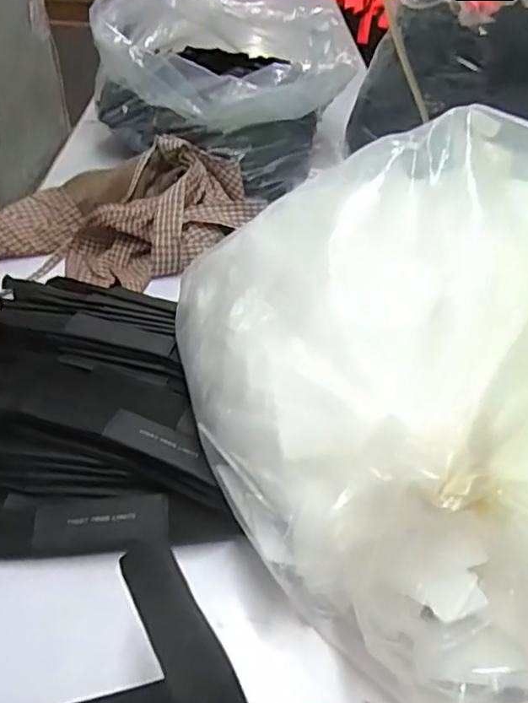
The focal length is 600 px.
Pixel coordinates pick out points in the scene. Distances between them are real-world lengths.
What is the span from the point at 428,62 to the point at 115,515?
0.77 m

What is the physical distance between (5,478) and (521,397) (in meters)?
0.40

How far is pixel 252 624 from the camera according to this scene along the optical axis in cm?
44.8

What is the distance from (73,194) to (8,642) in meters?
0.55

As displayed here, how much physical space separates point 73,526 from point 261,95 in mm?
657

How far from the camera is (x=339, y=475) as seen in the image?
1.343 ft

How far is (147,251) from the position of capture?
76.8 centimetres

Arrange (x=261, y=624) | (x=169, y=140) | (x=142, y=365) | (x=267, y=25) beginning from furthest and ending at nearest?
(x=267, y=25)
(x=169, y=140)
(x=142, y=365)
(x=261, y=624)

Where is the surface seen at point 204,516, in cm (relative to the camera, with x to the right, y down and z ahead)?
(-4.8, 13.3, 48.8)

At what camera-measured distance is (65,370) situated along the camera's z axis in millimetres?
554

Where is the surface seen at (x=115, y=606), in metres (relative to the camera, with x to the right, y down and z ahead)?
(-0.110, 0.188, 0.447)

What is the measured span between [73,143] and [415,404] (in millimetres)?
849

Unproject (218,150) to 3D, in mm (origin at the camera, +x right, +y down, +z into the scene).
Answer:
(-68, -297, 885)

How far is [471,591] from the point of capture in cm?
38.5

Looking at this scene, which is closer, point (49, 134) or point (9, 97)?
point (9, 97)

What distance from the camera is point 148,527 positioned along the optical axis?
47.4cm

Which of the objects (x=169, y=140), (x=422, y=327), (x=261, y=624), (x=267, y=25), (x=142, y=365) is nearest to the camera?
(x=422, y=327)

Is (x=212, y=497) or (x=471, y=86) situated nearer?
(x=212, y=497)

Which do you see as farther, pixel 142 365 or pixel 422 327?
pixel 142 365

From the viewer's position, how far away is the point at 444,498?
14.38 inches

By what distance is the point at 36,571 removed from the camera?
46.0 centimetres

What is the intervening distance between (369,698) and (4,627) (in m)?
0.26

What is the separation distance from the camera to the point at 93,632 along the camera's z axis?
43.7cm
